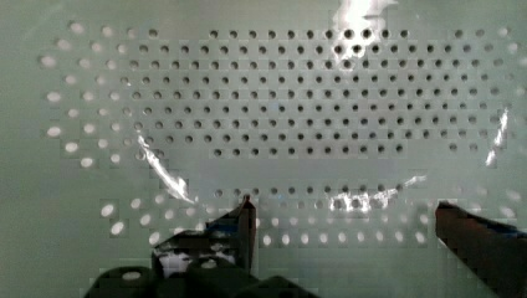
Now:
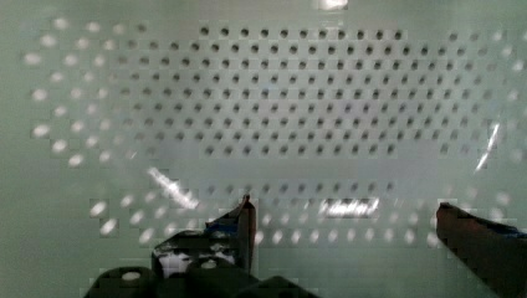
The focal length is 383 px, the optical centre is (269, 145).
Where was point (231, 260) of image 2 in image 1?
on the gripper
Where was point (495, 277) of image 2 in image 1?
on the gripper
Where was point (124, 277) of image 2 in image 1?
on the gripper
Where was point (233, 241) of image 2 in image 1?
on the gripper
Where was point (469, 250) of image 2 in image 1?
on the gripper
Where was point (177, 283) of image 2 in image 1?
on the gripper
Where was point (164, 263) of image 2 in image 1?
on the gripper
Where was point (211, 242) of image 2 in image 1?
on the gripper
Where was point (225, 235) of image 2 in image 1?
on the gripper
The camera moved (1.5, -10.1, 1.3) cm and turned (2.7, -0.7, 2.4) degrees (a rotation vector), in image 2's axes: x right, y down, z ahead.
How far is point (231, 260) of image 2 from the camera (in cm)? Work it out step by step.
In image 1: it moves with the camera, so can't triangulate
Depth by eye ≈ 10.9 cm
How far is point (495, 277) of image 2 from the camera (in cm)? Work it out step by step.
In image 1: it moves with the camera, so can't triangulate
Depth by eye ≈ 13.0 cm
